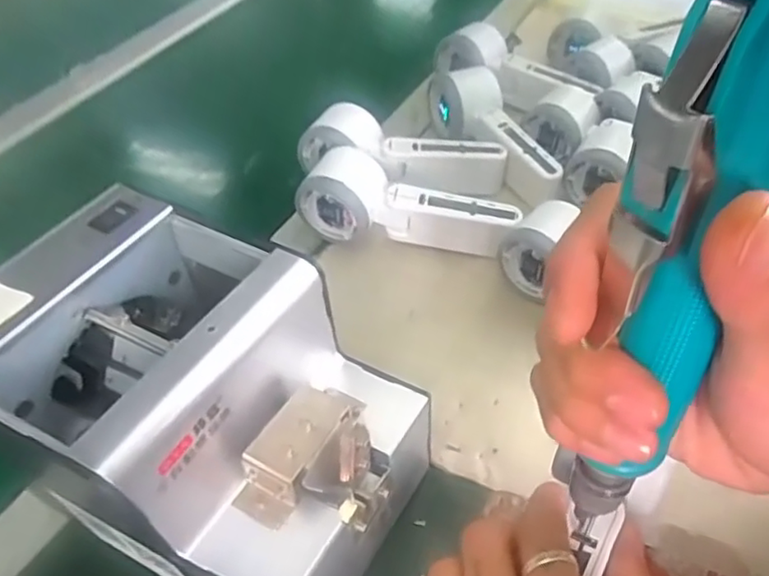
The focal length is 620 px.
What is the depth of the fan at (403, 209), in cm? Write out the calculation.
Opposite edges: (301, 181), (497, 253)
True size ≈ 16.3 cm
Apparent size = sqrt((497 - 301)^2 + (253 - 181)^2) = 209 px
Distance = focal length * true size / apparent size = 620 * 16.3 / 209 = 48.4 cm
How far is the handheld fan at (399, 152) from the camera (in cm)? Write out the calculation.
Opposite edges: (300, 136), (505, 166)
True size ≈ 17.3 cm
Apparent size = sqrt((505 - 300)^2 + (166 - 136)^2) = 207 px
Distance = focal length * true size / apparent size = 620 * 17.3 / 207 = 51.8 cm
